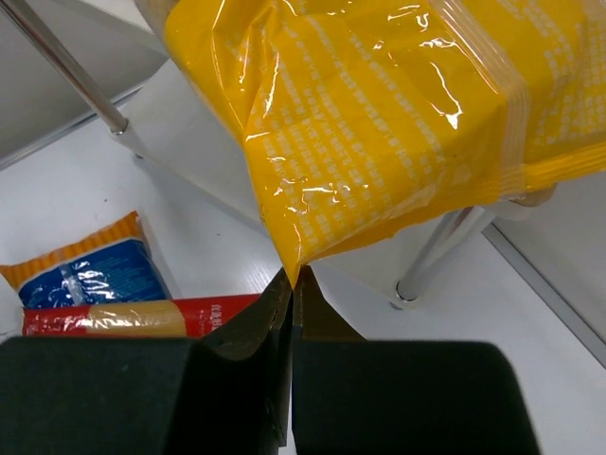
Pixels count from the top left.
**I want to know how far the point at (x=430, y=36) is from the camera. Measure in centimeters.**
11.9 centimeters

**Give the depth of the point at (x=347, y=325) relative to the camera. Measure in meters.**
0.085 meters

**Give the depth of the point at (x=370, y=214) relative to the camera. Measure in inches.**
4.4 inches

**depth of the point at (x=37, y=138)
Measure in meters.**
0.657 meters

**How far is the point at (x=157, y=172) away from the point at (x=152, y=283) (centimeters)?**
19.5 centimeters

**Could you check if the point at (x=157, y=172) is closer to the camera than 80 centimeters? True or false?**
true

